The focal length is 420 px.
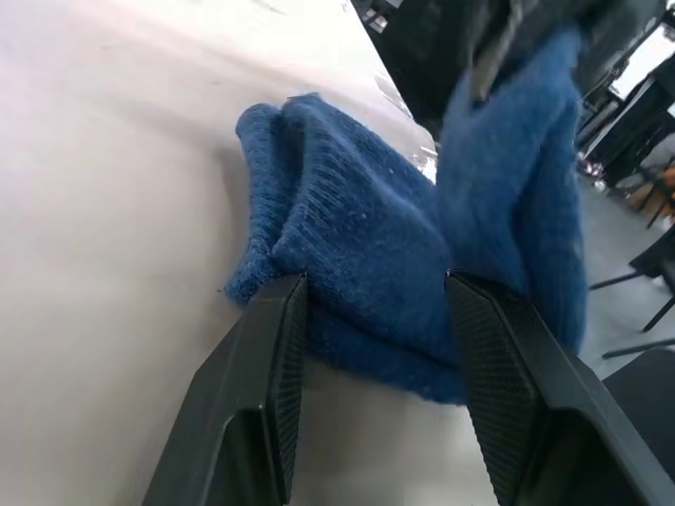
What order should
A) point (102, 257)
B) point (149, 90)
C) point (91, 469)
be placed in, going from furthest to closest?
1. point (149, 90)
2. point (102, 257)
3. point (91, 469)

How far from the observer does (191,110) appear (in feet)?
0.450

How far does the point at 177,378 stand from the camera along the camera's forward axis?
75mm

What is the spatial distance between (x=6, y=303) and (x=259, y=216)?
5.7 centimetres

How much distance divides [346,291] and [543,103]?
0.191ft

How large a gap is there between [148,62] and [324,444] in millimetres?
140

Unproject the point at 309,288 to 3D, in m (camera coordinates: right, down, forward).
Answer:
(-0.007, 0.008, 0.102)

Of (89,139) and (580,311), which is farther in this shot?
(89,139)

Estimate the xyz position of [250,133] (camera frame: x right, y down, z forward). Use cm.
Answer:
(-2.9, -4.0, 13.5)

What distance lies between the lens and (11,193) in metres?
0.085

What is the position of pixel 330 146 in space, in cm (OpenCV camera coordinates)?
(-0.3, -3.2, 12.2)

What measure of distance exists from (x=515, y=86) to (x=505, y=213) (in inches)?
0.92

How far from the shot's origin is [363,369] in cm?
10.4

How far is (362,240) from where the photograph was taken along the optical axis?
4.49 inches

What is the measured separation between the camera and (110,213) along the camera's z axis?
0.094 metres

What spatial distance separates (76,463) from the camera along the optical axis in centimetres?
6.2

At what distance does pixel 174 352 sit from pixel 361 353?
0.046 metres

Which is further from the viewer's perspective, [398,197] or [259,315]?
[398,197]

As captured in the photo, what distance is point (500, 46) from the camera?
0.080m

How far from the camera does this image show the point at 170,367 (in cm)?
7.6

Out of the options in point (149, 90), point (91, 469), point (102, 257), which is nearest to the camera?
point (91, 469)

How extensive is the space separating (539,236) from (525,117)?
0.022 meters
